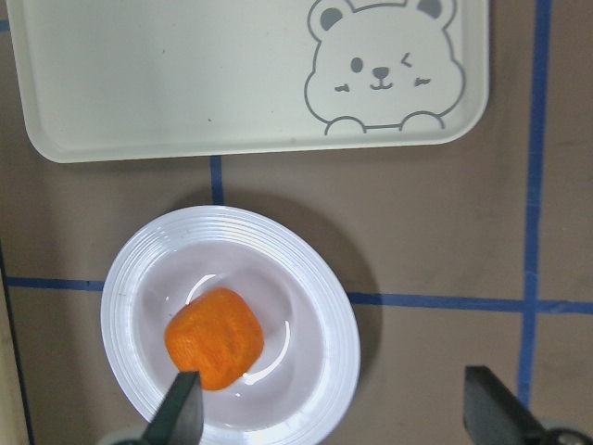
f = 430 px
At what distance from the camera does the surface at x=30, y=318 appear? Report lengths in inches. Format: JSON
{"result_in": 16.9}
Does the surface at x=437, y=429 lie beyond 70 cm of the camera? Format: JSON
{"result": false}
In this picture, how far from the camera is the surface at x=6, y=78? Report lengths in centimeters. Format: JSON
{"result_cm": 38.6}
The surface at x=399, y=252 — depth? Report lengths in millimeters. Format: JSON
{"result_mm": 330}
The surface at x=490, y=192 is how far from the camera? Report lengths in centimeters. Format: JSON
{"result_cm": 30.8}
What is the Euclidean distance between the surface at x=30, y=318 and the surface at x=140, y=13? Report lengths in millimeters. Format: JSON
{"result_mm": 314}
